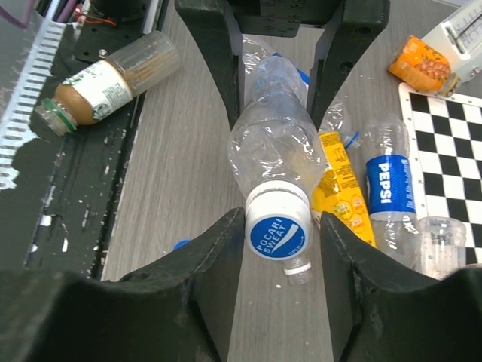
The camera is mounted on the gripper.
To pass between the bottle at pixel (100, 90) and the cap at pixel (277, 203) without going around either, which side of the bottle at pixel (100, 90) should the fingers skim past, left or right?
right
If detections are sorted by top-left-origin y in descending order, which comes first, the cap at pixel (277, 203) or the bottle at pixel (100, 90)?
the cap
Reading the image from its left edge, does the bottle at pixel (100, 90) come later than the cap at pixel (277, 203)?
no
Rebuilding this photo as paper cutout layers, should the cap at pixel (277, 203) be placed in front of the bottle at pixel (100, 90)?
yes
